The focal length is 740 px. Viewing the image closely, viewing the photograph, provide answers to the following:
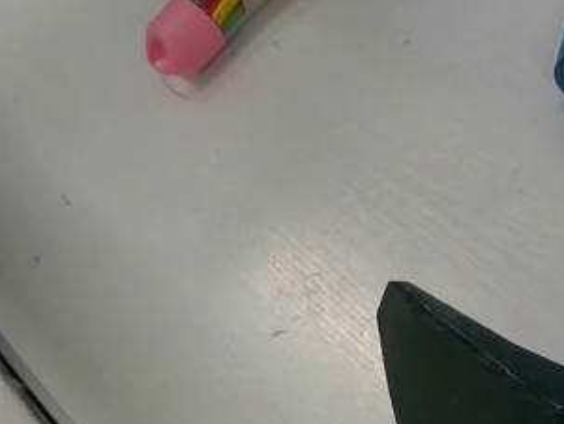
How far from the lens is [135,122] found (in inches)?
17.87

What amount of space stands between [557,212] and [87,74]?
30.1 cm

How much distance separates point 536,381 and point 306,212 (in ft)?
0.989

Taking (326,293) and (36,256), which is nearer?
(326,293)

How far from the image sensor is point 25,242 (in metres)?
0.441

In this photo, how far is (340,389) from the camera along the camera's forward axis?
1.162ft

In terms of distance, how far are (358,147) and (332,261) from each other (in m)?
0.066

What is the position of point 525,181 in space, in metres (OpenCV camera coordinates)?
(0.117, -0.015, 0.371)

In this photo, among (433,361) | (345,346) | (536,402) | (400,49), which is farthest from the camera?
(400,49)

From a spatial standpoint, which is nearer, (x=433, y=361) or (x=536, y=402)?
(x=536, y=402)

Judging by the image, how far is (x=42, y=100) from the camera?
485 millimetres

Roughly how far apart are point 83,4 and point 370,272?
0.291 m

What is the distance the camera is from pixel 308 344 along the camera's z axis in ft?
1.204

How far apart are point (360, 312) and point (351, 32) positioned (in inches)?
6.63

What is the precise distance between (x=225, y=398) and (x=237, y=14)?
0.734 ft

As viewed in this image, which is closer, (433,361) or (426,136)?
(433,361)

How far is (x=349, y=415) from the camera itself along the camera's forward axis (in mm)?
348

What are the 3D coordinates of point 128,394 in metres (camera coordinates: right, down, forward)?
(-0.081, 0.096, 0.382)

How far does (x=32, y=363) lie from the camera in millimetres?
405

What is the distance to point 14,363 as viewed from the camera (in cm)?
41.1

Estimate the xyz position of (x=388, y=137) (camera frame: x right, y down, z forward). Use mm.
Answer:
(56, -40, 401)

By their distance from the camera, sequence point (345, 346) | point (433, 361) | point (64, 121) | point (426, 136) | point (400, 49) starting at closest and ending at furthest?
point (433, 361)
point (345, 346)
point (426, 136)
point (400, 49)
point (64, 121)

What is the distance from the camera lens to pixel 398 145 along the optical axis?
39.8cm
